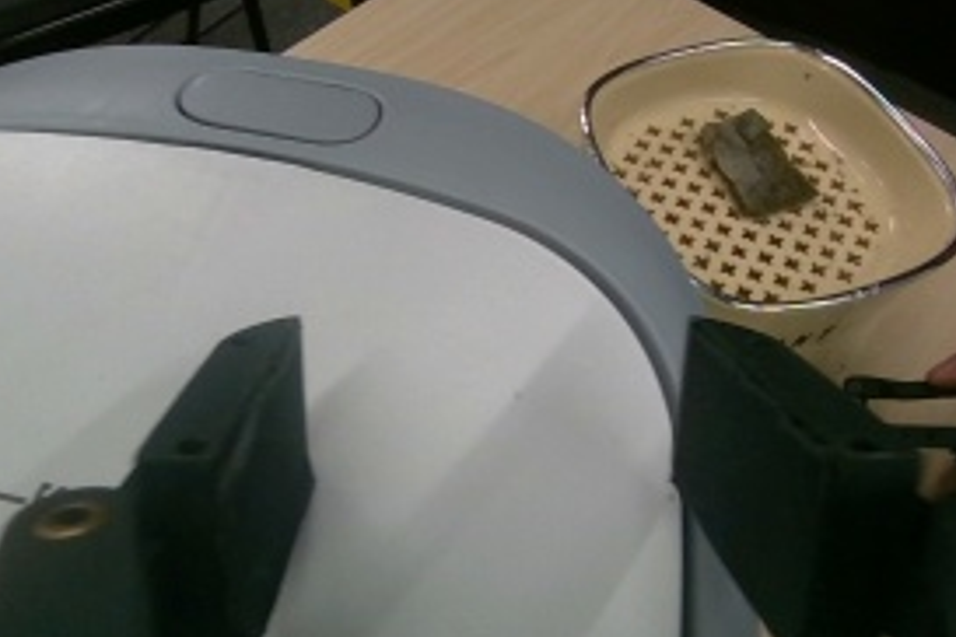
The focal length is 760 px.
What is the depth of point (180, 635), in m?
0.069
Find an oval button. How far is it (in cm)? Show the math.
Location: (278, 106)
Opposite edges: (185, 90), (375, 122)
Apparent span = √((375 − 185)² + (122 − 90)²) = 193 px
Real span ≈ 4.0 cm
Depth = focal length × real span / apparent span = 760 × 4.0 / 193 = 15.8 cm
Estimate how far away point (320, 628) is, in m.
0.086
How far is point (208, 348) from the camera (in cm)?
10.5
